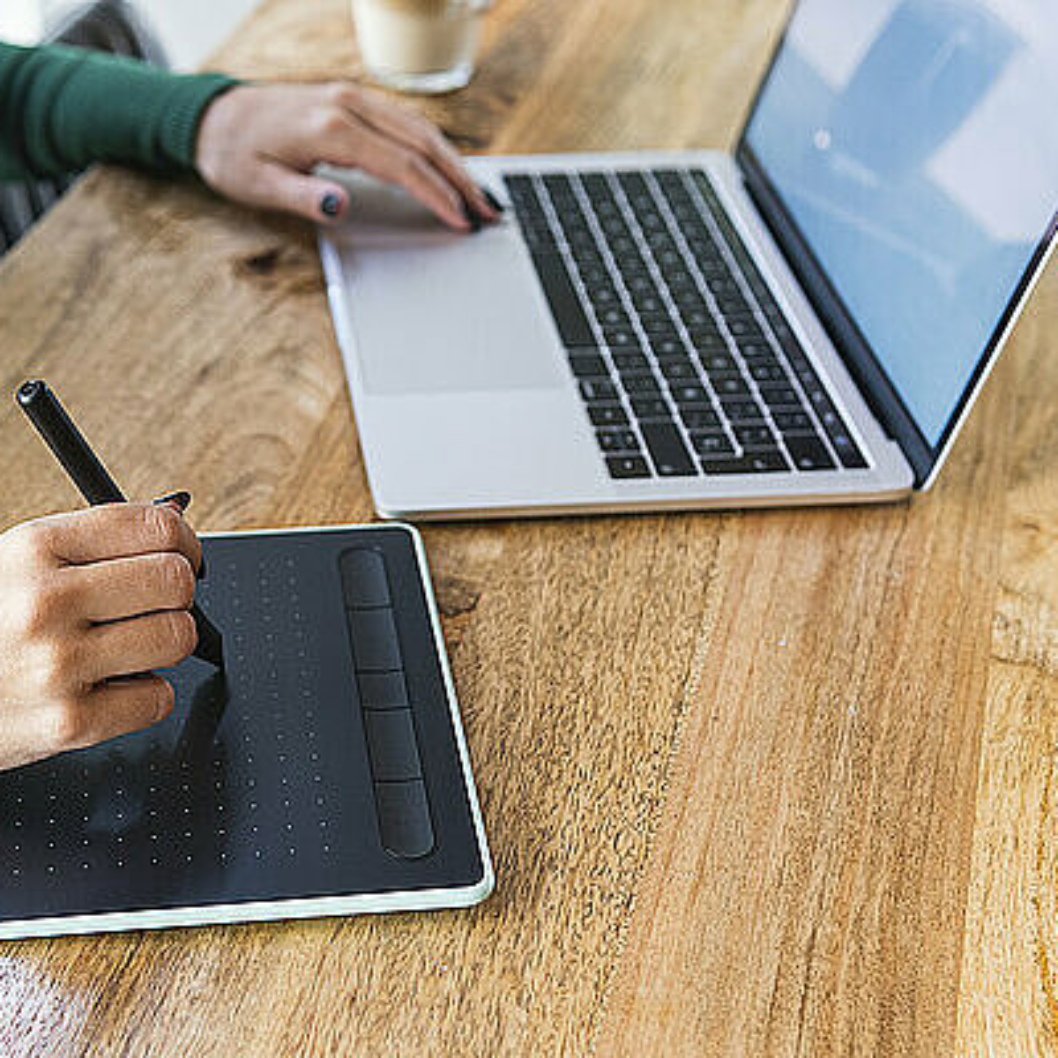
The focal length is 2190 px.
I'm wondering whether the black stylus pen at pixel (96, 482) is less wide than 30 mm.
Yep.
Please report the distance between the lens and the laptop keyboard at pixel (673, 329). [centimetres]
102.1
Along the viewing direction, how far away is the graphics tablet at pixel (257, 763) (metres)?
0.803
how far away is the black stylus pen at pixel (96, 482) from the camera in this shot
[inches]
32.2
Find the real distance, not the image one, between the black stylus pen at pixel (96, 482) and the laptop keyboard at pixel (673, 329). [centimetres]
32.8
